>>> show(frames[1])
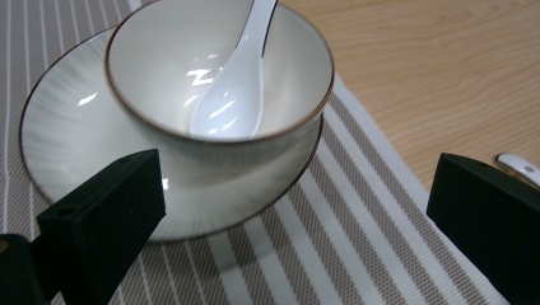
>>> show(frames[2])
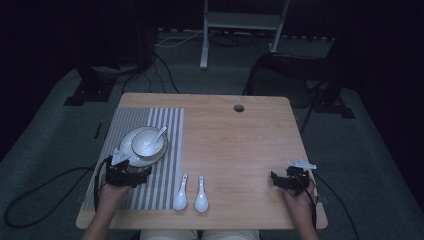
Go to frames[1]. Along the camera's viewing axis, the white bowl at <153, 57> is 16.8 centimeters out.
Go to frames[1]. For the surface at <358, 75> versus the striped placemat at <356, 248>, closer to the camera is the striped placemat at <356, 248>.
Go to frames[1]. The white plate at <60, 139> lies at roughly 16.9 centimeters from the camera.
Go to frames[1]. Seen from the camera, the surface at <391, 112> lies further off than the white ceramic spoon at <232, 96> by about 6.2 centimeters.
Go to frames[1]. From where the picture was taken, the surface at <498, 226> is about 6.7 centimeters away.
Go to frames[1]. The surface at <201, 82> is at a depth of 18.8 centimeters.
